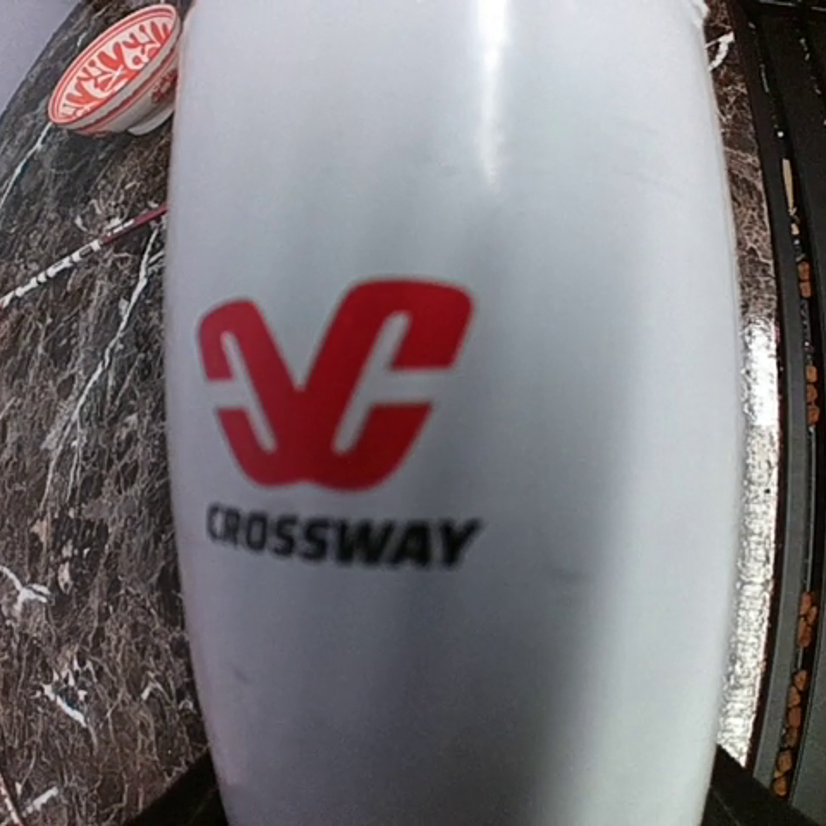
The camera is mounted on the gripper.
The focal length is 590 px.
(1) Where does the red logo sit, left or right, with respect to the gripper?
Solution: My answer: left.
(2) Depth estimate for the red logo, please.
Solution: The camera is 4.9 centimeters from the red logo.
